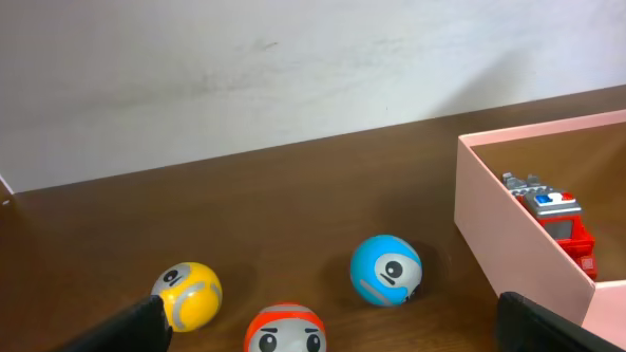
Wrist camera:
Prompt: If the photo is cropped starting at the upper edge, would the truck at column 554, row 220 be removed before the yellow ball at column 188, row 294?
Response: yes

Prompt: If this photo were flipped vertically, top to bottom, would the truck at column 554, row 220 be on the right or left side of the blue ball at column 385, row 269?
Response: right

Prompt: Suppose a light puff of air blows the red ball at column 285, row 340 slightly toward the camera's left. Do the red ball at column 285, row 340 and the blue ball at column 385, row 269 end up closer together or further apart?
Response: further apart

Prompt: Tap the yellow ball at column 188, row 294 on its right side, camera view. Does the yellow ball at column 188, row 294 end up closer or farther, relative to the red ball at column 285, row 340?
Response: farther

Prompt: With col = 1 - int(2 * x / width), which index would the yellow ball at column 188, row 294 get, column 1 or column 0?
Response: column 1

Prompt: If you read the image row by row starting at the top edge, which of the truck at column 554, row 220 or the red ball at column 285, row 340 comes up first?
Response: the truck

